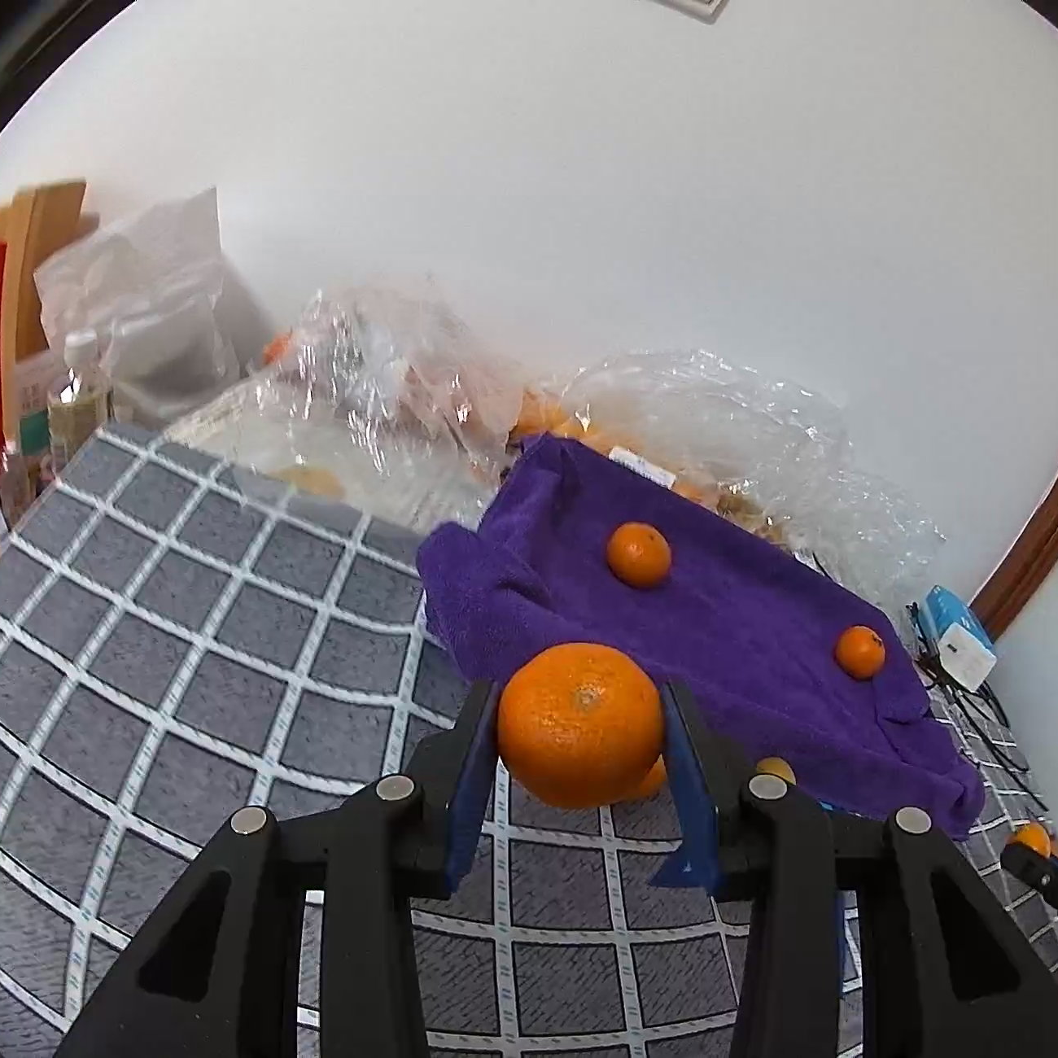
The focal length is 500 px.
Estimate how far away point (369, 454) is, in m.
0.267
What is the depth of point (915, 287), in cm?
39.2
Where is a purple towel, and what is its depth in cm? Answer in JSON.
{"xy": [739, 622], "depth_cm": 33.1}
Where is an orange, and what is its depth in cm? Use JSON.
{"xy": [580, 721], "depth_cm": 9.7}
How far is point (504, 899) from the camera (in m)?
0.135
